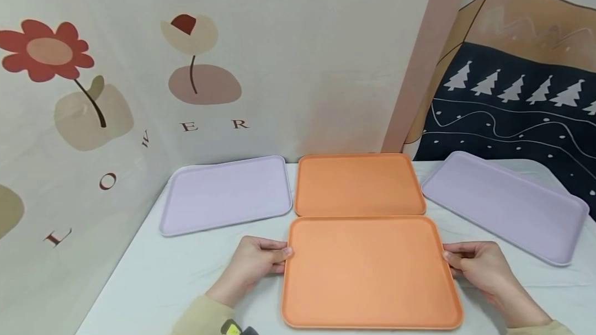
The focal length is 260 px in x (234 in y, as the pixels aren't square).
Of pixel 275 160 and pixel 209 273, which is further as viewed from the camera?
pixel 275 160

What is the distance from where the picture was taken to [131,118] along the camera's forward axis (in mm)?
549

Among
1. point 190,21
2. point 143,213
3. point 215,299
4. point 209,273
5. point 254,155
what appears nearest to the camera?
point 215,299

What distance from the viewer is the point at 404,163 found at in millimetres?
670

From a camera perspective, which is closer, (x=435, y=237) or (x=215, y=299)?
(x=215, y=299)

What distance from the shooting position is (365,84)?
1.756 ft

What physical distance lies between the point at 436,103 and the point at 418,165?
0.181 meters

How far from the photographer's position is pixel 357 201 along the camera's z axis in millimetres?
610

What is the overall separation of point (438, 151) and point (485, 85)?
20.9 cm

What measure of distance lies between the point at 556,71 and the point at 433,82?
0.790 ft

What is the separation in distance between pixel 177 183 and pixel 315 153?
1.207ft

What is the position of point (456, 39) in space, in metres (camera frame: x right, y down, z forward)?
(0.305, -0.273, 0.466)

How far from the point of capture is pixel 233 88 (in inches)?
22.30

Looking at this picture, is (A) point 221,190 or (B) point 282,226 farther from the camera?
(A) point 221,190

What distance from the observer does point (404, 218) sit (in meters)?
0.533

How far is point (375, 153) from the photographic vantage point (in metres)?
0.706

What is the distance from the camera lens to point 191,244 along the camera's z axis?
0.587 metres

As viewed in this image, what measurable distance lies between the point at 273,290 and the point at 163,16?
1.868 feet

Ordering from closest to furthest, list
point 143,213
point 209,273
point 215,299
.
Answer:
point 215,299 < point 209,273 < point 143,213

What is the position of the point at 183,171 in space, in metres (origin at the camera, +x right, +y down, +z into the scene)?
(-0.307, 0.010, 0.730)

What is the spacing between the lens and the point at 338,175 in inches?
26.54

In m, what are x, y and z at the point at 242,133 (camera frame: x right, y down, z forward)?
(-0.141, -0.097, 0.679)

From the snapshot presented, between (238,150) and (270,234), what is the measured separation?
11.04 inches
